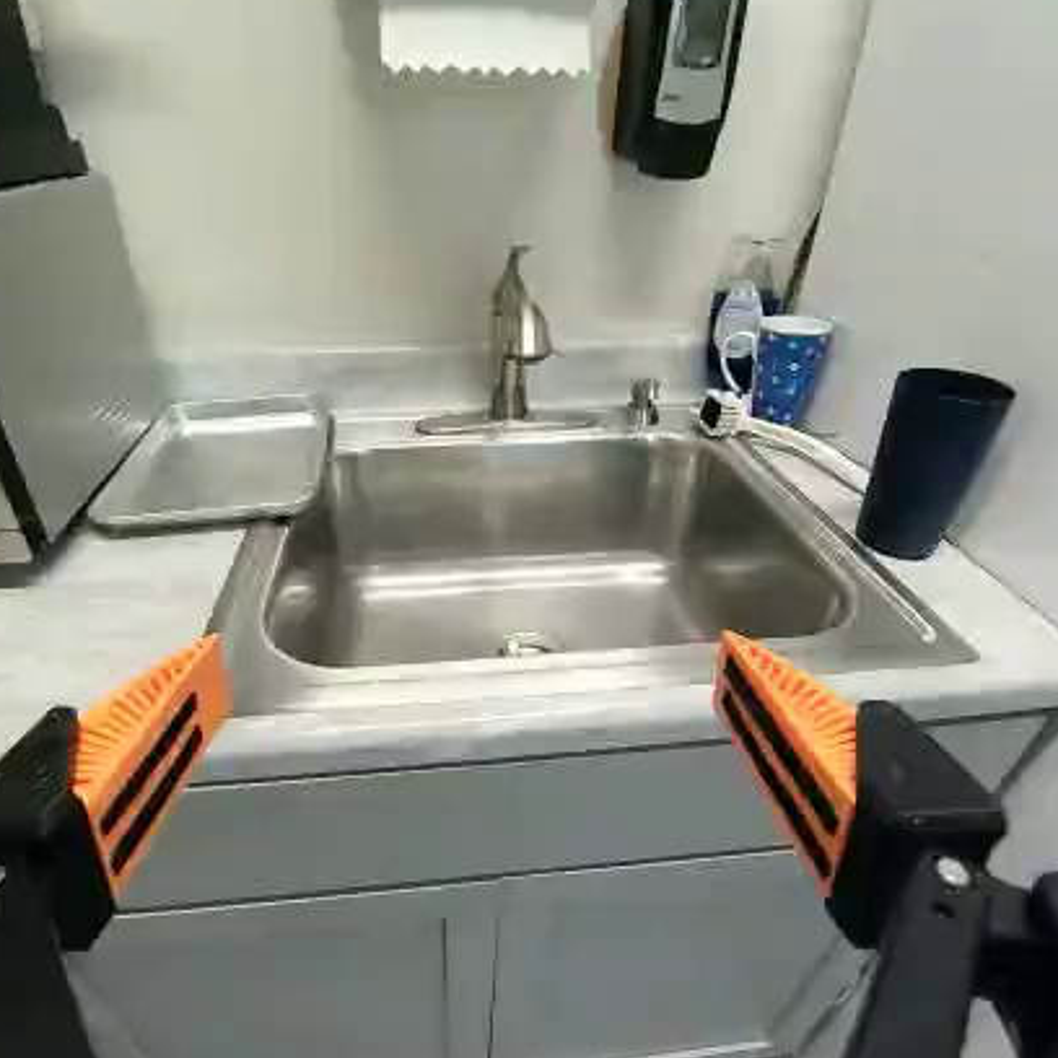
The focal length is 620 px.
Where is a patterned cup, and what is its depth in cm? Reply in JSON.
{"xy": [789, 374], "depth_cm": 80.0}
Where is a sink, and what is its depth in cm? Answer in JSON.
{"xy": [561, 548], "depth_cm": 90.7}
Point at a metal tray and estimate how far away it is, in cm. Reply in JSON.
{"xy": [216, 460], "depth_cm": 78.5}
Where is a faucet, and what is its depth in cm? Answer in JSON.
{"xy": [517, 346], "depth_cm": 61.9}
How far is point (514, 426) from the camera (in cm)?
86.6
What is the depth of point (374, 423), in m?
0.892
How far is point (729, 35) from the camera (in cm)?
67.6
